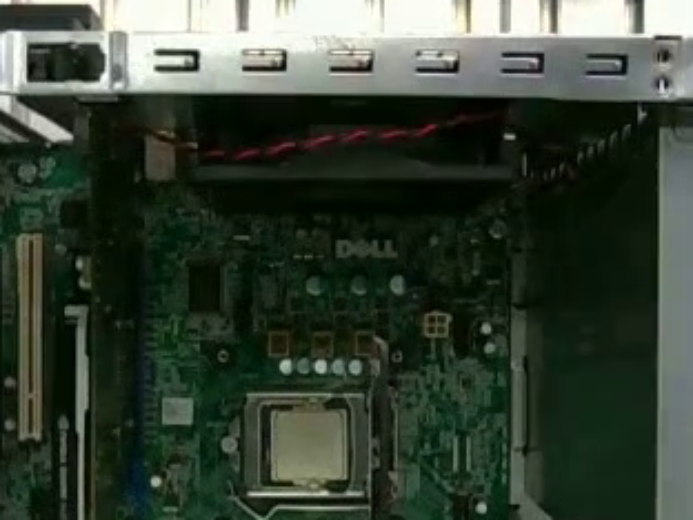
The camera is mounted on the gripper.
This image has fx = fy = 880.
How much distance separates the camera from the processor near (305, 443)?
roughly 14.7in
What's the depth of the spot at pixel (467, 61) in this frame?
roughly 9.0in
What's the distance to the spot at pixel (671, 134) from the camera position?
roughly 9.7in
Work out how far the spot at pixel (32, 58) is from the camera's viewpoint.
roughly 8.8in
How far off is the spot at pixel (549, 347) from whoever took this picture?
roughly 14.1in
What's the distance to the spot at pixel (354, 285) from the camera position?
roughly 14.7in
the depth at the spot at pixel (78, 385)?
roughly 12.0in
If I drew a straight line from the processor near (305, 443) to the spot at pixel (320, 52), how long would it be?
roughly 7.7in
